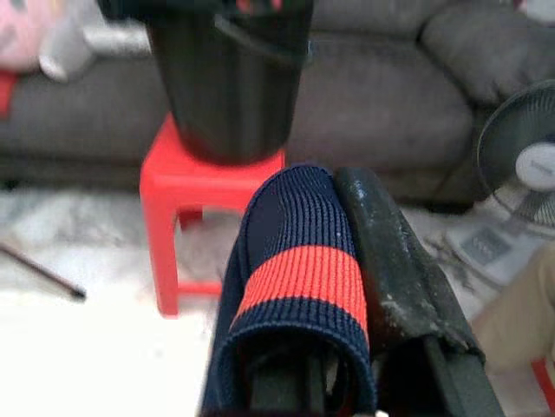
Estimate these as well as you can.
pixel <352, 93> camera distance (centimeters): 92.5
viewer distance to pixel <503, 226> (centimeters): 110.3
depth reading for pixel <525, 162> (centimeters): 80.6
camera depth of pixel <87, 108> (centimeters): 90.8
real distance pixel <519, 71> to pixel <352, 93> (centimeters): 39.0
